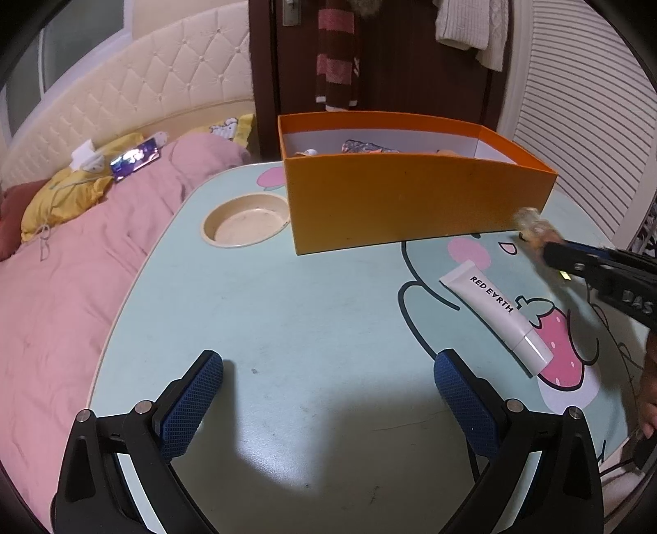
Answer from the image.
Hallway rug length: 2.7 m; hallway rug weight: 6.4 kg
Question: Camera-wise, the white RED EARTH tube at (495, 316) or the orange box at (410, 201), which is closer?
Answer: the white RED EARTH tube

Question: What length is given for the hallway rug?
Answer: 2.7 m

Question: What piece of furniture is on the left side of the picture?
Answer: A bed

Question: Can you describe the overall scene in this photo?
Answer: A light blue-green table with strawberry and line drawings stands beside a bed with pink bedding. An open orange box, a small beige dish and a white tube are on the table. Black gripper jaws with blue pads reach in from the bottom, and another gripper is at the right.

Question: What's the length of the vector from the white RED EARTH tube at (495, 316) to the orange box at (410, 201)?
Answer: approximately 8.5 centimetres

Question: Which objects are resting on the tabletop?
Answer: An open box, a shallow dish and a tube

